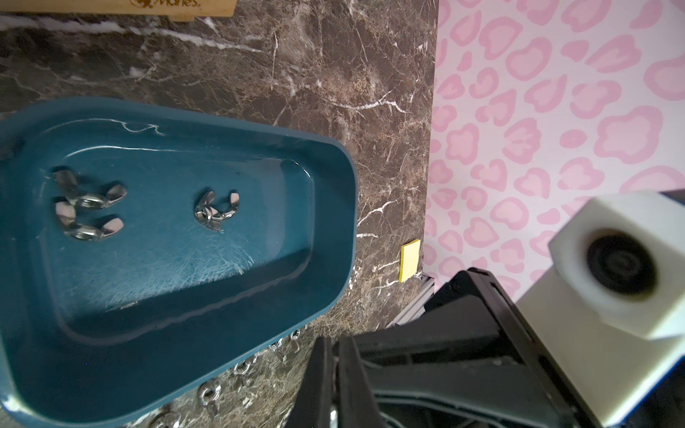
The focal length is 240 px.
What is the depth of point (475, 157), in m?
0.582
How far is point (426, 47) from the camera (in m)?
0.479
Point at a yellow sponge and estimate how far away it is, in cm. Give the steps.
Position in the image: (410, 248)
Edge pixels: (406, 279), (411, 241)
Apparent size = sqrt((411 - 406)^2 + (279 - 241)^2) = 38 px
Real size ≈ 8.4 cm
Distance = focal length * real size / apparent size = 240 * 8.4 / 38 = 53.1 cm
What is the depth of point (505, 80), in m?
0.519
